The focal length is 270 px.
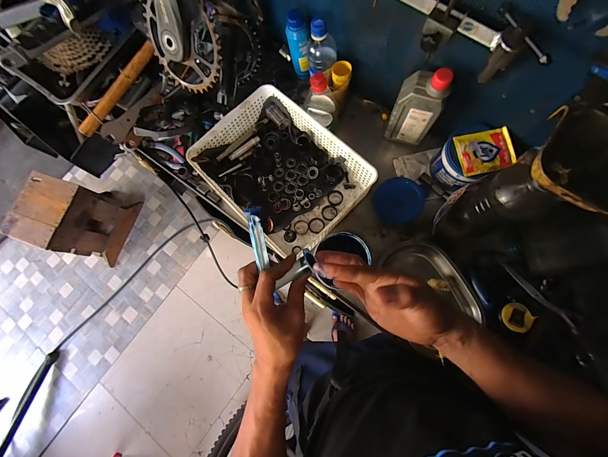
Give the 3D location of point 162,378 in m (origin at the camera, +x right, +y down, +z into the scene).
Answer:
(-0.706, 0.746, 1.325)

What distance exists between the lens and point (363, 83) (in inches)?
23.70

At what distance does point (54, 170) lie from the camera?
160.8 cm

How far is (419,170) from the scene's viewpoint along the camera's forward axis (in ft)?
1.931

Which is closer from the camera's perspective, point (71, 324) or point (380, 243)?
point (380, 243)

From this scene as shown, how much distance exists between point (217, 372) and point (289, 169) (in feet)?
4.001

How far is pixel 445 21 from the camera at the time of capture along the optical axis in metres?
0.366

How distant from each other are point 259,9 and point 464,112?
0.488 m

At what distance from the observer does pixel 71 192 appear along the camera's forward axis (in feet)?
3.759

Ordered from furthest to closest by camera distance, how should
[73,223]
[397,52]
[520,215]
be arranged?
1. [73,223]
2. [397,52]
3. [520,215]

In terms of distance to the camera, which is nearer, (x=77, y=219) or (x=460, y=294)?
(x=460, y=294)

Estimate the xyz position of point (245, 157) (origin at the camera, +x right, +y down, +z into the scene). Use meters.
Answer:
(-0.135, -0.165, 0.616)

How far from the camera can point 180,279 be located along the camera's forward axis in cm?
144.8

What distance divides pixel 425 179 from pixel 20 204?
1.609 meters

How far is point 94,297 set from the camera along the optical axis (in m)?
1.464

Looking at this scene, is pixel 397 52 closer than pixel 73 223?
Yes

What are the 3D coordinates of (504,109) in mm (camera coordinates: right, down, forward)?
(351, -207, 463)

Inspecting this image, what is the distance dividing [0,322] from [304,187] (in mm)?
1932

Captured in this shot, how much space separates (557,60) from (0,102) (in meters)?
1.765

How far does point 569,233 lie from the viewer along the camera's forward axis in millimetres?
432

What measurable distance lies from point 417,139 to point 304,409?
22.87 inches

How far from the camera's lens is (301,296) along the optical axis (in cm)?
35.0

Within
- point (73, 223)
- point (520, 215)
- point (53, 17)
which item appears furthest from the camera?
point (73, 223)
